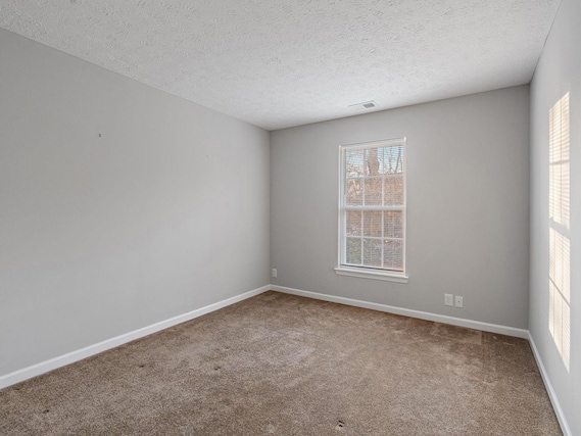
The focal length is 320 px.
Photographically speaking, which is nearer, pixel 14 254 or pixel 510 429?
pixel 510 429

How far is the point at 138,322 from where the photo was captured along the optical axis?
320 centimetres

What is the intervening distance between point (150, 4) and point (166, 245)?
2.28 meters

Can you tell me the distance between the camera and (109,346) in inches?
115

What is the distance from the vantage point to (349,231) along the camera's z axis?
4.42 m

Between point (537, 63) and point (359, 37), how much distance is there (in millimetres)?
1644

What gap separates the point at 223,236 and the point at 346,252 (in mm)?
1725

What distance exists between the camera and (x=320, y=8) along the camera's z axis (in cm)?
202

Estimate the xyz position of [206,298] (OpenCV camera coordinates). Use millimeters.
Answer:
(-1056, 1015, 3959)

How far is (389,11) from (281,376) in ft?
8.91

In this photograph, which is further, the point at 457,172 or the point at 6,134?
the point at 457,172

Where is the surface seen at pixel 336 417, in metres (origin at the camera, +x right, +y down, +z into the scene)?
(0.29, 1.25, 1.99)

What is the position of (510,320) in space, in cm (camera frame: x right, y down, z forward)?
(226, 105, 329)

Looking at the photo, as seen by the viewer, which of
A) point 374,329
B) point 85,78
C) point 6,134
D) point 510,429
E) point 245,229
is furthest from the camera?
point 245,229

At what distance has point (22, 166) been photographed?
2.37 metres

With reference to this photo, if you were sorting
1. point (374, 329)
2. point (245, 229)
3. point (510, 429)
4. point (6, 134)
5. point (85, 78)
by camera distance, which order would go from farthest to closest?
point (245, 229) > point (374, 329) > point (85, 78) > point (6, 134) > point (510, 429)

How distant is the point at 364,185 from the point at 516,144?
1.70m

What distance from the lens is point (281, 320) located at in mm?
3739

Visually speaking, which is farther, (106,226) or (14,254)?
(106,226)

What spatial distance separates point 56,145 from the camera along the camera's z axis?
256 cm

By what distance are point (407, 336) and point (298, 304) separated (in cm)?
153

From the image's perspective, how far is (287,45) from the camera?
247 centimetres

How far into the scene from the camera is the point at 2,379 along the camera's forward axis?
226 cm
